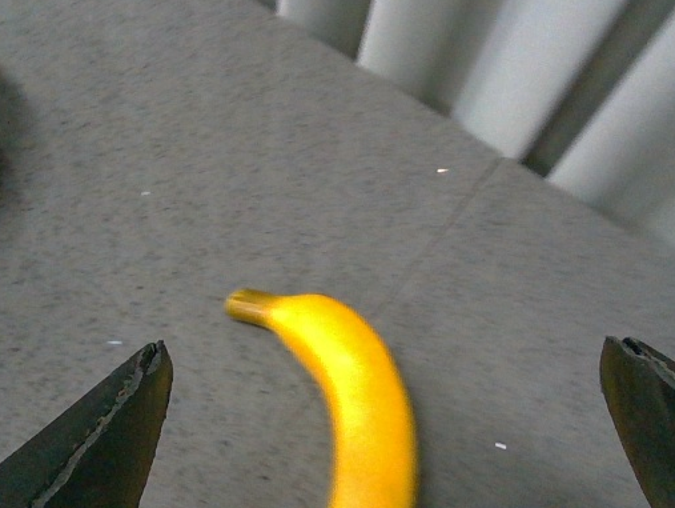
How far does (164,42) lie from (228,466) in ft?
1.045

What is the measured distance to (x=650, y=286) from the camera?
13.96 inches

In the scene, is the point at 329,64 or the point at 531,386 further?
the point at 329,64

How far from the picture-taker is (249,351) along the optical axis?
0.928 feet

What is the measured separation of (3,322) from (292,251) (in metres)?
0.158

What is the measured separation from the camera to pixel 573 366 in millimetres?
310

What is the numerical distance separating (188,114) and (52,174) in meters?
0.098

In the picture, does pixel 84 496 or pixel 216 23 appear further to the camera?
pixel 216 23

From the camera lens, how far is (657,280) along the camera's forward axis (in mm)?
358

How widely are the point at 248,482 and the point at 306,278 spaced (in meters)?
0.114

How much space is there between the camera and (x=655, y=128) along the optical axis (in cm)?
33.6

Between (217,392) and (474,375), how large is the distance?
0.139m

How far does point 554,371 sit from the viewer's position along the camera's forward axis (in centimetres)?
30.6

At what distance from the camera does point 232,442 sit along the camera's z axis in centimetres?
25.7

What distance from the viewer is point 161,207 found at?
32.3 centimetres

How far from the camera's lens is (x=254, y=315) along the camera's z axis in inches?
10.94

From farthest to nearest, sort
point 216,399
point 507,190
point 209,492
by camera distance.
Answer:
point 507,190, point 216,399, point 209,492

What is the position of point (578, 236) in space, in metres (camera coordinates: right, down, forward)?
(0.166, -0.012, 0.367)

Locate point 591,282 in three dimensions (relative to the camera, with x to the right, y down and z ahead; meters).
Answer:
(0.165, 0.018, 0.348)

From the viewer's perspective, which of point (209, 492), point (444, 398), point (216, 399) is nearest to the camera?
point (209, 492)

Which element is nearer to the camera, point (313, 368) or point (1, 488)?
point (1, 488)

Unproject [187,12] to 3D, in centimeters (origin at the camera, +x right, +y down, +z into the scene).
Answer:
(-12.5, -20.0, 42.8)

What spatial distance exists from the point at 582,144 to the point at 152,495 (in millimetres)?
334
